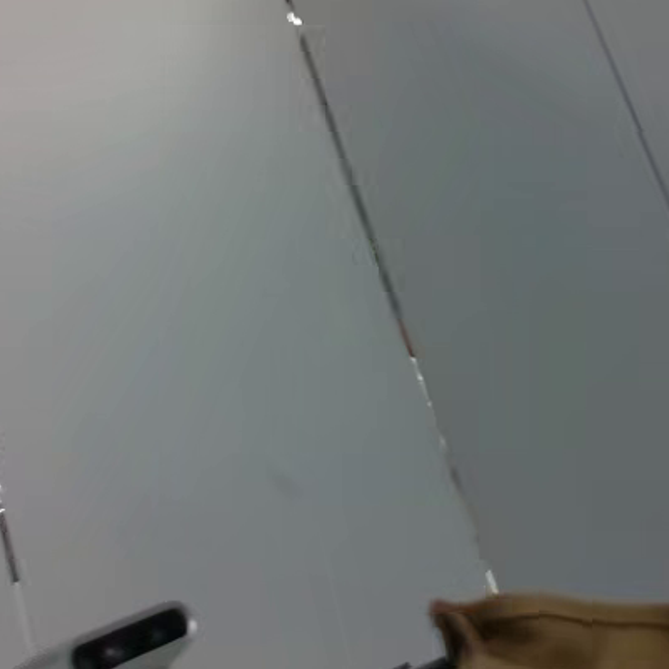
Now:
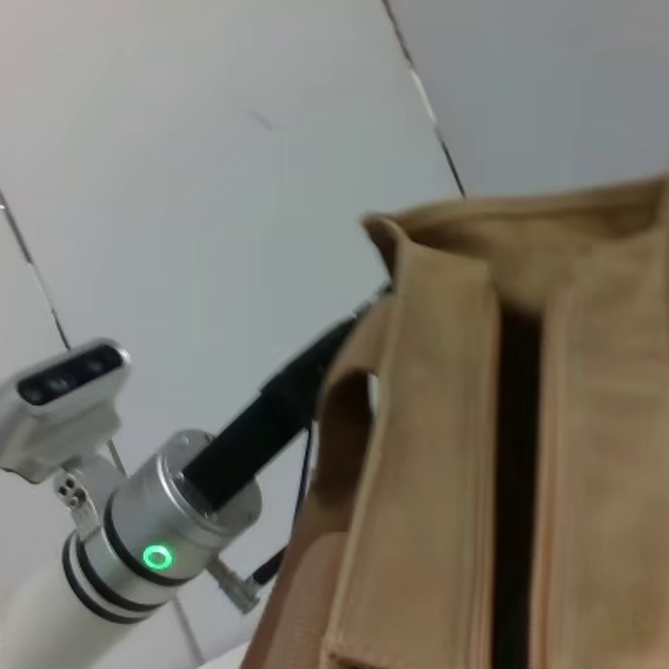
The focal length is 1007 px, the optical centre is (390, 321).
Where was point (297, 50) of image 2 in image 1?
[324, 414]
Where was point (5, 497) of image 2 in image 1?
out of view
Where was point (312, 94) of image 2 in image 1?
[336, 457]
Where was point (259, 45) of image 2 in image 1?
[287, 408]
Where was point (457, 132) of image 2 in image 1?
[480, 502]
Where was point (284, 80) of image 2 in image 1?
[308, 443]
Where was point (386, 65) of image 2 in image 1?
[411, 431]
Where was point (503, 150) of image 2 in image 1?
[526, 527]
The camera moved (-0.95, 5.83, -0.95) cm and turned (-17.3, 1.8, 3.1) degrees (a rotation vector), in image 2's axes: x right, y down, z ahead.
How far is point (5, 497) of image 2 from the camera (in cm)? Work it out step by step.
In image 1: out of view, so can't triangulate
Depth by eye ≈ 81.3 cm
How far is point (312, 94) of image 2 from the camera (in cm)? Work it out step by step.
In image 1: (336, 457)
Lens distortion: small
With the camera's turn undone = (336, 457) rotated by (17.3, -1.8, -3.1) degrees = (303, 154)
Parallax in y = 154 - 94 = 60 px
Pixels from centre = 154 - 321 = -167 px
Depth = (focal length × move down - pixels from centre × move ahead) / parallax = (1007 × 5.83 - (-167) × (-0.95)) / 60 = (5870.81 - 158.65) / 60 = 5712.16 / 60 = 95.2 cm
